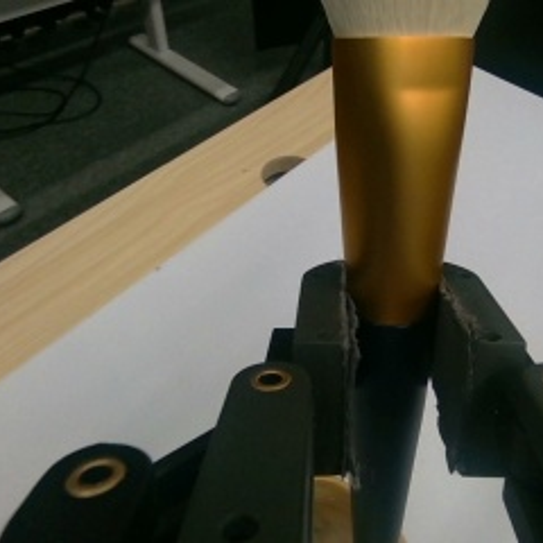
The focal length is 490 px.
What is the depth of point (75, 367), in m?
0.272
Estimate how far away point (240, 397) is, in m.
0.068
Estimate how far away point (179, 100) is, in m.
1.469
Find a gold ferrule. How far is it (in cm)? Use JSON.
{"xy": [401, 73], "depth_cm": 7.4}
